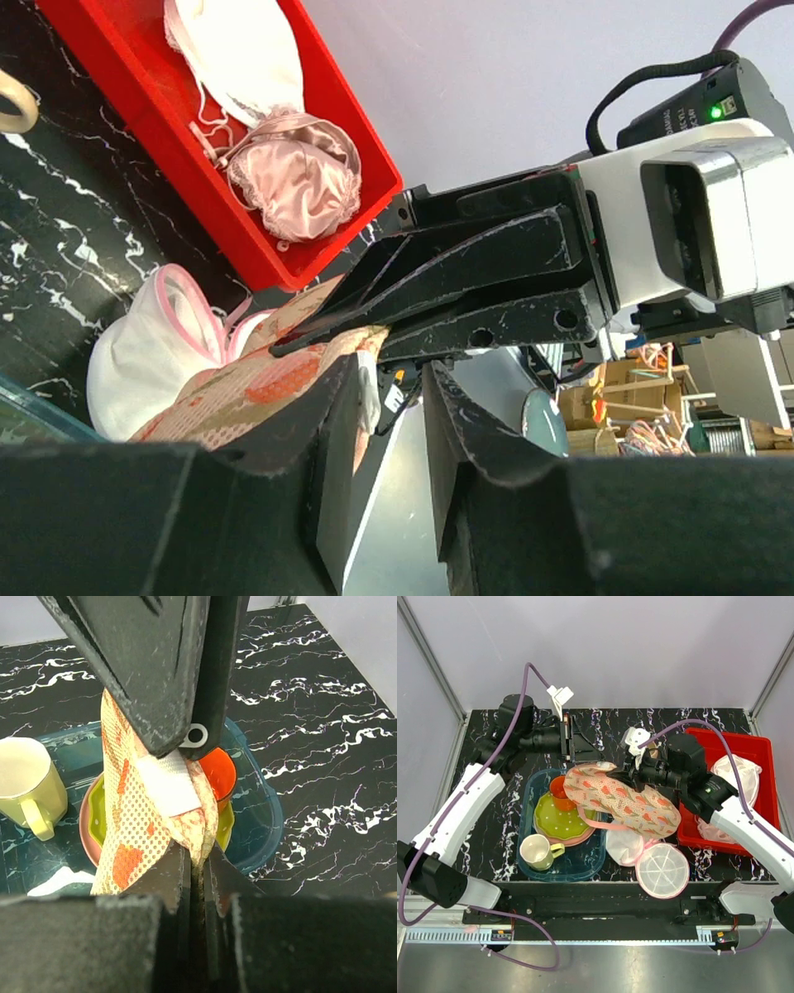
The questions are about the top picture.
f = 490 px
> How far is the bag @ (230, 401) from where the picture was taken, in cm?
17.0 centimeters
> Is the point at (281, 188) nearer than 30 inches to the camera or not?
yep
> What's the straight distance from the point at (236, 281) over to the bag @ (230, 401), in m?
0.386 meters
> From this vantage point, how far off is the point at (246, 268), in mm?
515 millimeters
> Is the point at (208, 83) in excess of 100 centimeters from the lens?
nope
